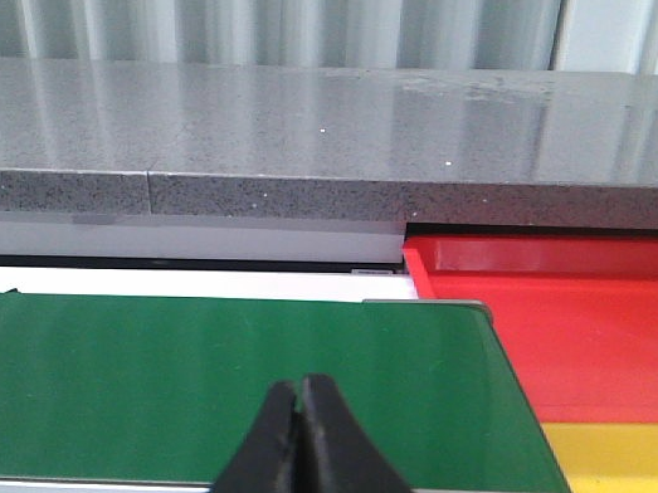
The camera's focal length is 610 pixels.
Prompt: Horizontal alignment with the yellow tray located at (x=634, y=473) requires moving which way, left or right?
Response: right

Prompt: How far is the red tray located at (x=598, y=315) from where the fingertips are in mm? Number only.
Response: 440

Prompt: How far into the scene is the yellow tray located at (x=634, y=473), counting from the camera in mm? Number only.
Response: 336

